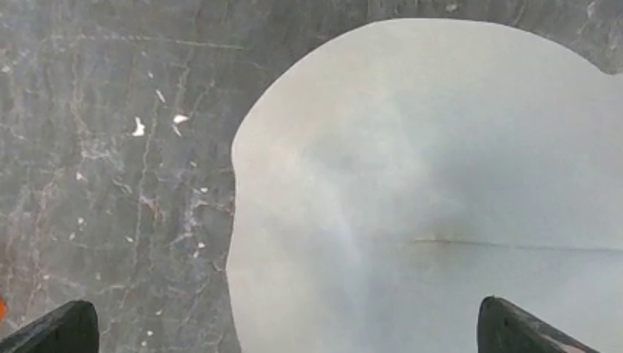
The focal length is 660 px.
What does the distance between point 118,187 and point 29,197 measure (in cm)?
5.7

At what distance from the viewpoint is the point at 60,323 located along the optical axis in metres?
0.124

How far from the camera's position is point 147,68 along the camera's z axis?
1.246 ft

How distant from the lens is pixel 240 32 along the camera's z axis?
372 millimetres

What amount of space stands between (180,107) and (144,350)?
143mm

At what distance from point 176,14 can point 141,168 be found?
0.293 ft

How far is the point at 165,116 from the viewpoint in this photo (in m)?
0.378

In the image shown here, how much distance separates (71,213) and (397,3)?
220mm

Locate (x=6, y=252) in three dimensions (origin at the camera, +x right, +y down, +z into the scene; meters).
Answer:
(-0.185, 0.046, 0.392)

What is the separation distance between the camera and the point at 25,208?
15.37 inches

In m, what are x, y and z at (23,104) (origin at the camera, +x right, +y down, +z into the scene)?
(-0.171, -0.042, 0.391)

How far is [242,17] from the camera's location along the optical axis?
37.2cm

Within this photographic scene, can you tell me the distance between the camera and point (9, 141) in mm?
392

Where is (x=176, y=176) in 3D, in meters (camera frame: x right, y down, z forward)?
(-0.077, 0.000, 0.377)

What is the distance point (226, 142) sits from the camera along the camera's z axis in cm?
37.2

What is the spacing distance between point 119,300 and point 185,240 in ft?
0.178

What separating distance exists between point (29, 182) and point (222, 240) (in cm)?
12.4

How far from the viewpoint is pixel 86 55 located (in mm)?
385
